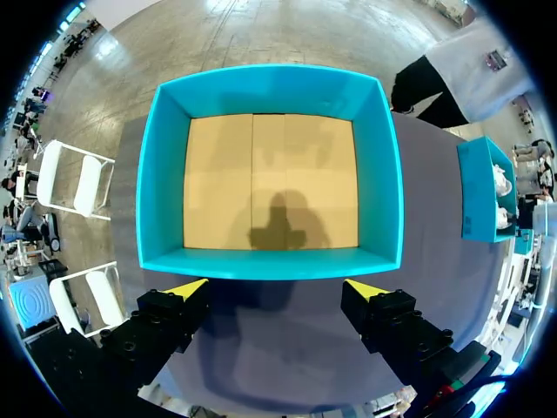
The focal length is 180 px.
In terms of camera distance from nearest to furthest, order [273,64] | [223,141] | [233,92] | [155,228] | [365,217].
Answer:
[273,64]
[155,228]
[233,92]
[365,217]
[223,141]

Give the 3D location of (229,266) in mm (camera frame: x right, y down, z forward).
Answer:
(-64, 71, 233)

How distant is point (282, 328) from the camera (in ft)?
1.135

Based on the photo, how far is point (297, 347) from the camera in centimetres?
34.6

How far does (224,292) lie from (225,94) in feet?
1.258

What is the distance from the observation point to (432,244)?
34.8 centimetres

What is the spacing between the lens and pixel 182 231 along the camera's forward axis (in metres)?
0.338

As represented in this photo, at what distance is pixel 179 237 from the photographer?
0.327m

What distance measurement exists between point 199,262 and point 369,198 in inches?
11.66

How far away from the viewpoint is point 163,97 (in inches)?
8.80

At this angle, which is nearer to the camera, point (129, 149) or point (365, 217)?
point (365, 217)

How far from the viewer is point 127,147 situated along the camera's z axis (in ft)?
1.129

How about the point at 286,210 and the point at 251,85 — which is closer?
the point at 251,85

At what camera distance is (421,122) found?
0.349m

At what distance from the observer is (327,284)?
1.137 ft

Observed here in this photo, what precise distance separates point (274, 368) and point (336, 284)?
0.281 metres

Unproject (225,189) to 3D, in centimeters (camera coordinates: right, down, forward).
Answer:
(-9.8, -4.6, 34.2)

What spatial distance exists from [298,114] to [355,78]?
151 millimetres

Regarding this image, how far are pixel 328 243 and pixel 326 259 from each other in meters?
0.083

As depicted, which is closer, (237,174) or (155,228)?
(155,228)

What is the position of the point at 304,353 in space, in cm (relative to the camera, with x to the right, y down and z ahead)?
(6.5, 33.5, 34.6)

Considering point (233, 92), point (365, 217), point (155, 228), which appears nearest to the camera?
point (155, 228)

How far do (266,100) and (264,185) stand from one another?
0.164 m
